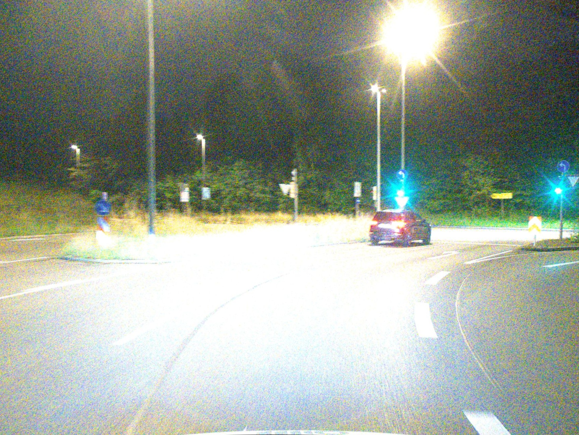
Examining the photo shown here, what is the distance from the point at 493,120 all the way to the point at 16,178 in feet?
151

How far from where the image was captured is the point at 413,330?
803 cm

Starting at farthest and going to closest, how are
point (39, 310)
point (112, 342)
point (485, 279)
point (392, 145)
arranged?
point (392, 145) > point (485, 279) > point (39, 310) > point (112, 342)

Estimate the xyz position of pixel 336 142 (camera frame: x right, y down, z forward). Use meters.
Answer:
(5.60, -8.49, 69.73)

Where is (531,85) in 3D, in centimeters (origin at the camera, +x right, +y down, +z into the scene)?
(2523, -1312, 6164)

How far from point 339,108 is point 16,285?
7070 cm

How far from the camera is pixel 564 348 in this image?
719 cm

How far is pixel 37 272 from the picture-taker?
12783 millimetres

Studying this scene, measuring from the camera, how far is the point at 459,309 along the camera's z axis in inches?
390

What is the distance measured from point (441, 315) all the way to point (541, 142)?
5295cm

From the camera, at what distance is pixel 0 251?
1831cm

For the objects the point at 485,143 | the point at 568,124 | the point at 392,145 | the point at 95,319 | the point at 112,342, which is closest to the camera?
the point at 112,342

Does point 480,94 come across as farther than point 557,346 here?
Yes

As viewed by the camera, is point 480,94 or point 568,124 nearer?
point 568,124

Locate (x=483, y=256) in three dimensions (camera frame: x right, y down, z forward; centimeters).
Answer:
(717, 135, 2184)

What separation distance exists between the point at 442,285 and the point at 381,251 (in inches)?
368

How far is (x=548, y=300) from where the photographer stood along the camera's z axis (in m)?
11.1

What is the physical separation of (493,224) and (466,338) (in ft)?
168

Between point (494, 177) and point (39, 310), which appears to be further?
point (494, 177)

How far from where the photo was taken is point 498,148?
58.3 m

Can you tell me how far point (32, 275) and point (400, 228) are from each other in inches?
686

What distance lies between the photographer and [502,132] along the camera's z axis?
59.1m

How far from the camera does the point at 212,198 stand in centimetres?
7839
